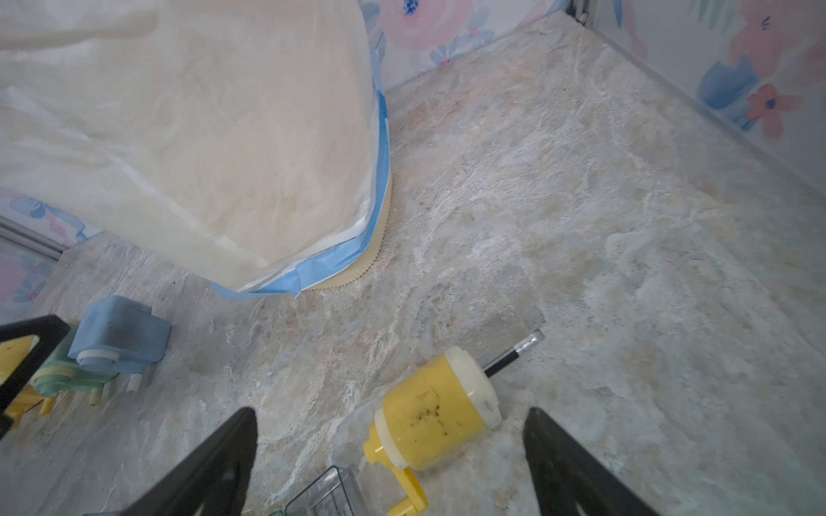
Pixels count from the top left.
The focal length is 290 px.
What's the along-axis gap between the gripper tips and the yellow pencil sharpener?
approximately 0.048 meters

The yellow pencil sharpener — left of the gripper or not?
no

